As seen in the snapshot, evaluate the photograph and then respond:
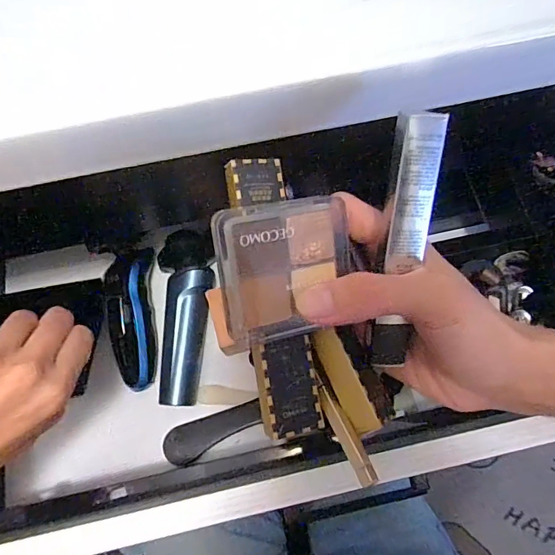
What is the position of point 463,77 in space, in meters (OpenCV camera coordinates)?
(0.098, -0.105, 0.229)

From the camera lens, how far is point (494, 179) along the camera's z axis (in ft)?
1.580

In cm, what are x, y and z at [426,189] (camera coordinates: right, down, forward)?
(6.6, -3.9, 19.2)

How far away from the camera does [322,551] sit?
1.833ft

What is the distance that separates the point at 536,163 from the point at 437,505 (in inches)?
27.97

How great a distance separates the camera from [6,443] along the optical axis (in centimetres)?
24.5

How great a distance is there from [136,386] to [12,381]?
0.170m

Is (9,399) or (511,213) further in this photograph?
(511,213)

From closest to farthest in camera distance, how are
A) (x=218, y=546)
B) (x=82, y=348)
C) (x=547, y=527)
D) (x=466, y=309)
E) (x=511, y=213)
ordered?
(x=466, y=309) → (x=82, y=348) → (x=511, y=213) → (x=218, y=546) → (x=547, y=527)

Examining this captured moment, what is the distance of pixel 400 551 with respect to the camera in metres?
0.567

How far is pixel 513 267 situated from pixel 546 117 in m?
0.149

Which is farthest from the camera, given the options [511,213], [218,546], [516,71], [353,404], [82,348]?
[218,546]

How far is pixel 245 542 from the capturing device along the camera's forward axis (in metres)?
0.568

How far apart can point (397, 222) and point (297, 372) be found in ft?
0.276

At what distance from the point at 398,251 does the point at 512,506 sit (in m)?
0.903

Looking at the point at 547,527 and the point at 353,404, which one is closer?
the point at 353,404

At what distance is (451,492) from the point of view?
0.879 m

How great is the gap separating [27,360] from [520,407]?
0.263 m

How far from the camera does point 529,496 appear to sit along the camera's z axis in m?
0.869

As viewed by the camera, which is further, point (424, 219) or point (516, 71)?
point (516, 71)

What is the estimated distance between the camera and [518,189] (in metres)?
0.460

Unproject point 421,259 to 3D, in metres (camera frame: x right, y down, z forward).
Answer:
(0.067, -0.008, 0.204)

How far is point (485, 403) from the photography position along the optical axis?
220 millimetres
